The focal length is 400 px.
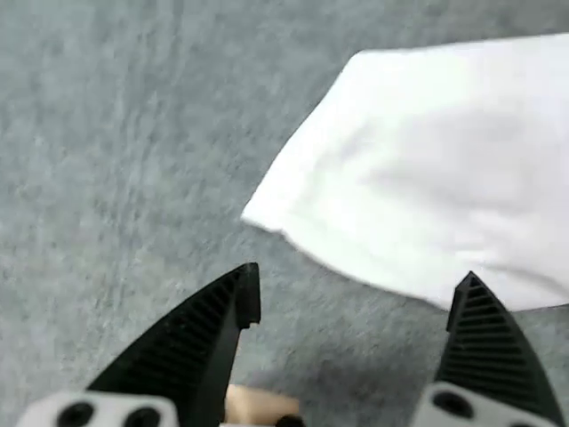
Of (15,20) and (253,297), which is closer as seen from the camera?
(253,297)

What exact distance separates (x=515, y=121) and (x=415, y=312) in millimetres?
116

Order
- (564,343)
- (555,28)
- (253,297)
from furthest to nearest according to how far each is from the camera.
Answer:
(564,343) → (555,28) → (253,297)

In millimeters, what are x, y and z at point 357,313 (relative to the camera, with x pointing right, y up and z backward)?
(49, -61, -236)

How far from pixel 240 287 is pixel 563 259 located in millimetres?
188

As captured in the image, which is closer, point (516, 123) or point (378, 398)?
point (516, 123)

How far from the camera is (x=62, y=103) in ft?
0.693

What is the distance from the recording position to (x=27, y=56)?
0.676ft

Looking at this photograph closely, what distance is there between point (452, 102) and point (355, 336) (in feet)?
0.459

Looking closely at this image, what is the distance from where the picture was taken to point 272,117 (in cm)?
21.2

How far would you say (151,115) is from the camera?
212 millimetres

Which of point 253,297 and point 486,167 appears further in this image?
point 486,167

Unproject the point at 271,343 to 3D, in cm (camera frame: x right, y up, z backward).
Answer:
(-0.2, -8.0, -24.1)

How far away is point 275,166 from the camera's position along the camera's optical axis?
21.6 centimetres

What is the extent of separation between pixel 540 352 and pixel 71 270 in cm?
28.3

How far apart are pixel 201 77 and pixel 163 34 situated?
2.7 cm

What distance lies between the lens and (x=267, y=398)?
0.811 ft

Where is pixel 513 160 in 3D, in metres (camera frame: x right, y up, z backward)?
(0.123, 0.025, -0.209)

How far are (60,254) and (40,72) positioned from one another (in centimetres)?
9.9

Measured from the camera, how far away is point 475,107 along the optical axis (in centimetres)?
20.5

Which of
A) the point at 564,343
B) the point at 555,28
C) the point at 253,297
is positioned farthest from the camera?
the point at 564,343

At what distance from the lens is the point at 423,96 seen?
0.675 feet

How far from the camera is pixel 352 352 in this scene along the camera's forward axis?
0.796ft
